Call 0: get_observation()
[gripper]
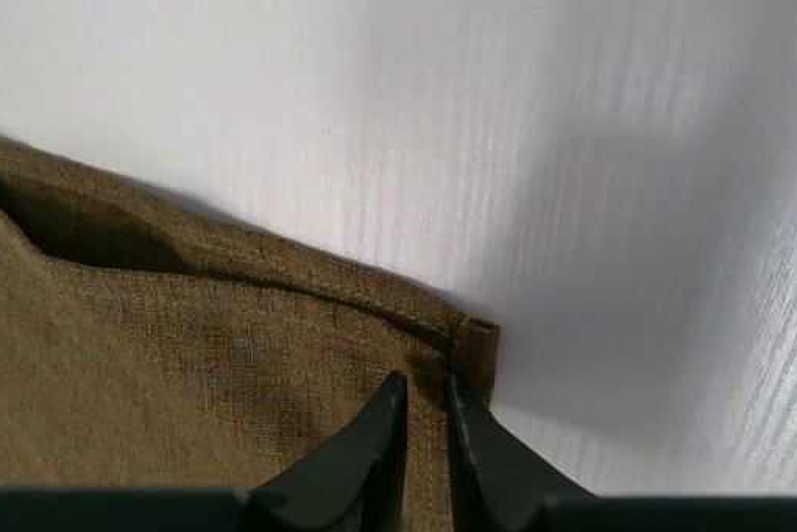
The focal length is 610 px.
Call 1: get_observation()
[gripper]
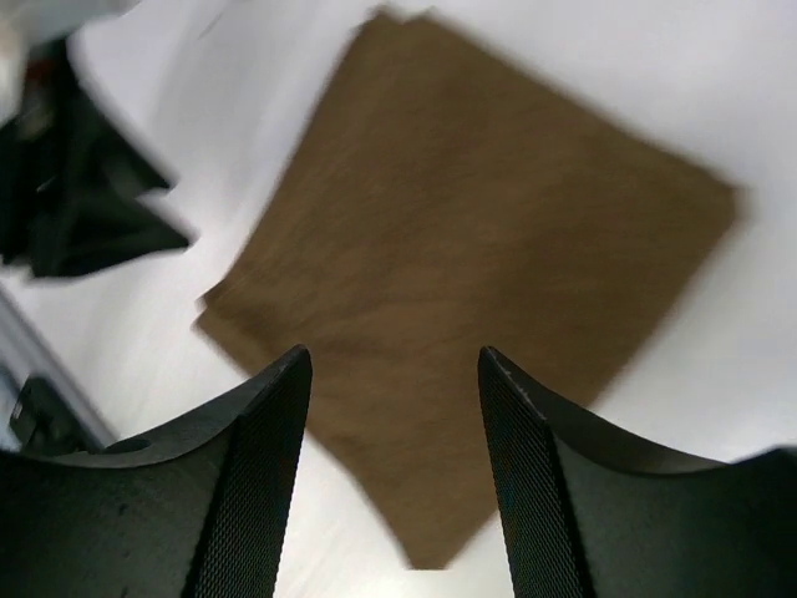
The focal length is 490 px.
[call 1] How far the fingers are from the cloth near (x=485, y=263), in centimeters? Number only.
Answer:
13.1
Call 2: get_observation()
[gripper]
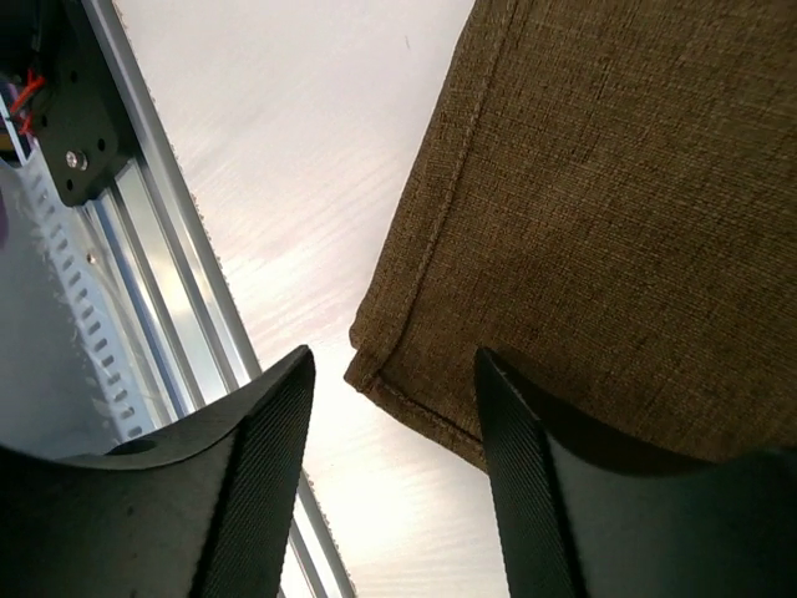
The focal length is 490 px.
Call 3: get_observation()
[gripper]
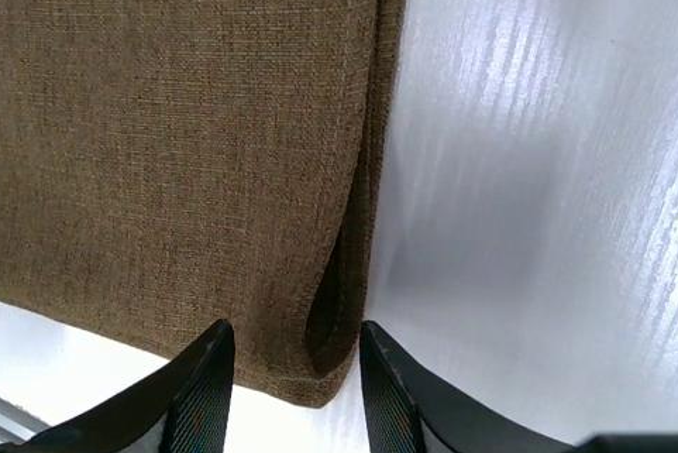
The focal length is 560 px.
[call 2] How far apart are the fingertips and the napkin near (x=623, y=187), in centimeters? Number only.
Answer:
8.0
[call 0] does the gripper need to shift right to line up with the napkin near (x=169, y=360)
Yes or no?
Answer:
No.
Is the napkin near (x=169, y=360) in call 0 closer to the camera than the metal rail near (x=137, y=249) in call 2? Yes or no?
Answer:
Yes.
